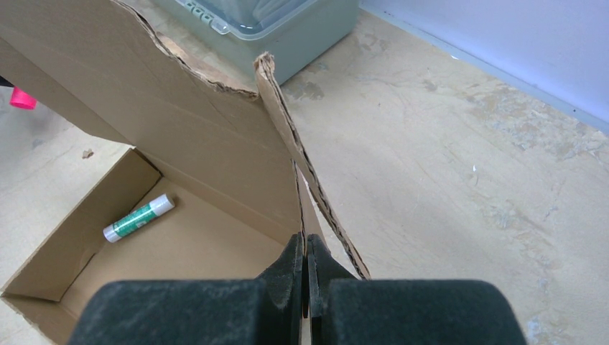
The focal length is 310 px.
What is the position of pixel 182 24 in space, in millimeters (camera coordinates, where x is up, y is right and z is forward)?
(267, -227, 548)

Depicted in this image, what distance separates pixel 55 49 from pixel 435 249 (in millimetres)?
352

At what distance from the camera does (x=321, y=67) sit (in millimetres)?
470

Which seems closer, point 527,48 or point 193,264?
point 193,264

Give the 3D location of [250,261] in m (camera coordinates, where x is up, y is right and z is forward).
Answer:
(-0.095, -0.065, 0.342)

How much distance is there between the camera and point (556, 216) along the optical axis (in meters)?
0.333

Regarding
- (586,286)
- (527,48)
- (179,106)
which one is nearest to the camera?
(179,106)

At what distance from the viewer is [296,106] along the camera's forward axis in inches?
17.30

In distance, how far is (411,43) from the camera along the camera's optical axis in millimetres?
475

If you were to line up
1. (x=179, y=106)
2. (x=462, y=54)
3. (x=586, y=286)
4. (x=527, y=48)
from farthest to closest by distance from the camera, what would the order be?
(x=462, y=54) > (x=527, y=48) > (x=586, y=286) > (x=179, y=106)

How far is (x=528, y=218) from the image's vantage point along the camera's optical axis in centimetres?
33.5

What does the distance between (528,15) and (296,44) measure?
0.295 m

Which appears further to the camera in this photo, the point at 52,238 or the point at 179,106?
the point at 52,238

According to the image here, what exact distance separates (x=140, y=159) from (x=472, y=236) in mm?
386

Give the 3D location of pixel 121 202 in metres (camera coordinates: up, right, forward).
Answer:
(-0.032, -0.224, 0.369)

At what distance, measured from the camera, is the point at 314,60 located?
0.478 meters

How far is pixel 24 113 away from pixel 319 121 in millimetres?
472

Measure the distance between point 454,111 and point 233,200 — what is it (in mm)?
309

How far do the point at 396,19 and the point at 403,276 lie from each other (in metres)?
0.413

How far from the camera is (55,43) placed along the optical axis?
169 millimetres

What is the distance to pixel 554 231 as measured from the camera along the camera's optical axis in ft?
1.070

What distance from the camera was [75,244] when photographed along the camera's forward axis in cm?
33.9
